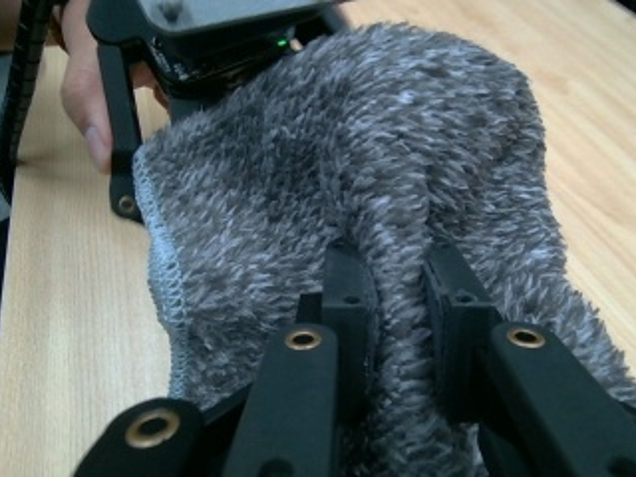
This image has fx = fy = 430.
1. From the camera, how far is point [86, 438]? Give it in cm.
roughly 18.8 centimetres
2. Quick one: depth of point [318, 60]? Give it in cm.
roughly 10.7 centimetres
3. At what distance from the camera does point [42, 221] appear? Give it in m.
roughly 0.258 metres
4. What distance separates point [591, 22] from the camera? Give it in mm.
roughly 431 millimetres
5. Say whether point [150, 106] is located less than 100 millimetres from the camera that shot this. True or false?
false
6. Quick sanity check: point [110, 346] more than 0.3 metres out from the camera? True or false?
false
